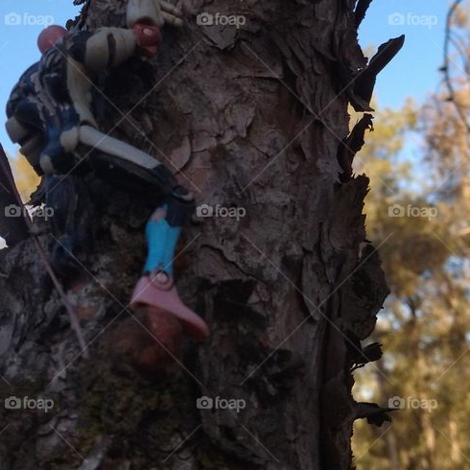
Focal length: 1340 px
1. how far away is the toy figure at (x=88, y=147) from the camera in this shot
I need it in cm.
52.9 centimetres.
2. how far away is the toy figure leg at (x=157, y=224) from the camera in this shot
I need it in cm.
50.5 centimetres.
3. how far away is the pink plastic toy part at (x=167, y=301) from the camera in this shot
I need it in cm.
47.9 centimetres.
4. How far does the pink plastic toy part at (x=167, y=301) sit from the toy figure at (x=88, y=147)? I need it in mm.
82 millimetres.
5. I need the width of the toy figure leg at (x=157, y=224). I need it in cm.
1.9 centimetres.
